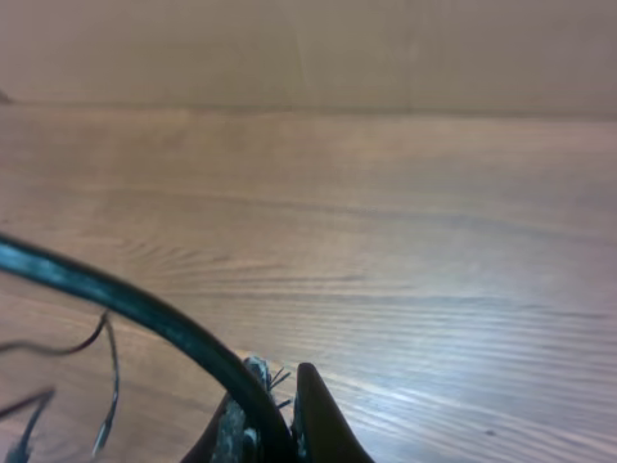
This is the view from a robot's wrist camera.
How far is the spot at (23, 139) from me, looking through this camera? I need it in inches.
31.4 in
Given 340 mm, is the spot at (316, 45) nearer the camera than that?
No
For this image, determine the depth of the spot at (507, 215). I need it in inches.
20.5 in
